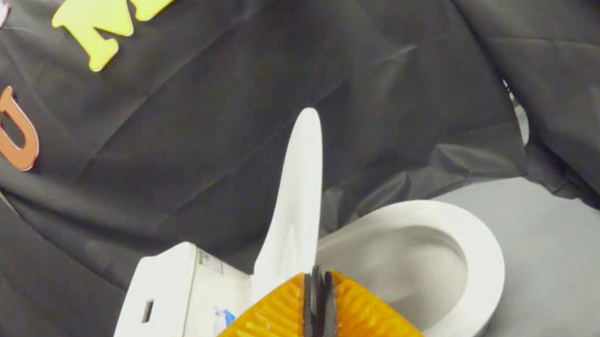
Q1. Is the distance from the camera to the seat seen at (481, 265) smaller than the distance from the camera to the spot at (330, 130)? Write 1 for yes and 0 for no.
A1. 1

